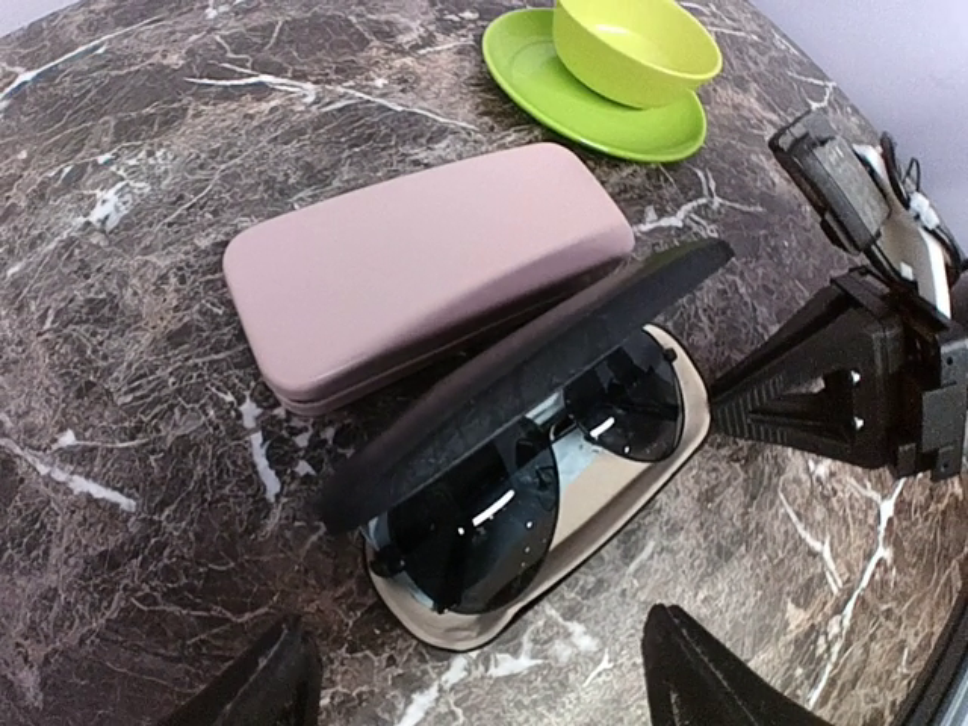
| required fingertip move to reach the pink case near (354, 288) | 4 cm left, 4 cm up, 11 cm forward |
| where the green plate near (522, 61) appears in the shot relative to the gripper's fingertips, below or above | above |
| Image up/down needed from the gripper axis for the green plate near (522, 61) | up |
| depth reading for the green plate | 28 cm |
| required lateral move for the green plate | right |
